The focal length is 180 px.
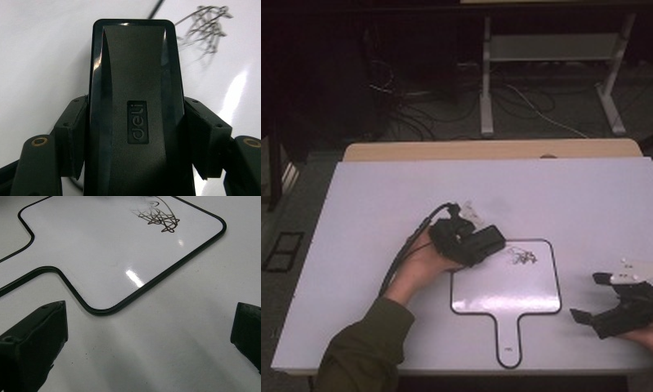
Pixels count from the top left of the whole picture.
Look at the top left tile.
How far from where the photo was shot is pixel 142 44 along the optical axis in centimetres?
9.0

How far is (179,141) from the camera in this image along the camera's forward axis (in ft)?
0.25

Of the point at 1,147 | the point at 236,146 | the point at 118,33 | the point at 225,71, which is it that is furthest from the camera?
the point at 225,71

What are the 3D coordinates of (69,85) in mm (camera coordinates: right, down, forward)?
(-45, -9, 128)

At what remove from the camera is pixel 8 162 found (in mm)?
109

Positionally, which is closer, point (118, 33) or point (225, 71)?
point (118, 33)

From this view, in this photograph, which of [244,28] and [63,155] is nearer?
[63,155]

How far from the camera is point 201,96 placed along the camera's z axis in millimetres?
125

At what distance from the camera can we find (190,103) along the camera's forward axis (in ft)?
0.28

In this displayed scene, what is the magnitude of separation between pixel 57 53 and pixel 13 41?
0.130 feet

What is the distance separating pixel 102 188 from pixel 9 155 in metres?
0.08

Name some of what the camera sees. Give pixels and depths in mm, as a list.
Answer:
- black eraser [136,110]: 79 mm

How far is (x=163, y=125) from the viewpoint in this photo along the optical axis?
78mm

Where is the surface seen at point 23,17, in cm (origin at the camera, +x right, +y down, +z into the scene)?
(-9.3, -7.0, 14.6)

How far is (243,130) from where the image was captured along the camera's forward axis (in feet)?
0.39

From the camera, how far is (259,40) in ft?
0.47

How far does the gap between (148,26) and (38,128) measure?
96 millimetres

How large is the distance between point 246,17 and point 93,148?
0.16m
